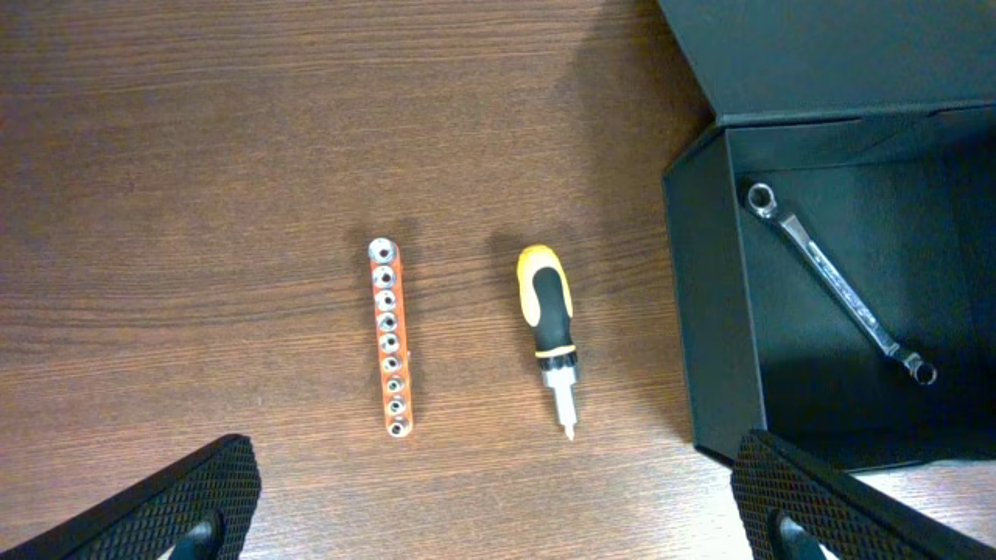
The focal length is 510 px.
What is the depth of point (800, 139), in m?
0.29
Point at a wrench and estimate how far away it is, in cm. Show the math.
Pixel: (763, 204)
Edge pixels: (749, 188), (931, 382)
Size in the image = sqrt((931 - 749)^2 + (382 - 188)^2) = 266 px
True size: about 16.8 cm
Distance from the camera = focal length * true size / size in the image = 510 * 16.8 / 266 = 32.2 cm
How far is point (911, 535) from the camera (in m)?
0.06
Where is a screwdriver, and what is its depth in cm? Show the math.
Pixel: (545, 293)
Edge pixels: (535, 246), (573, 437)
Size in the image = sqrt((573 - 535)^2 + (437 - 246)^2) = 195 px
True size: about 12.1 cm
Distance from the camera = focal length * true size / size in the image = 510 * 12.1 / 195 = 31.6 cm
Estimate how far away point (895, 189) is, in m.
0.34
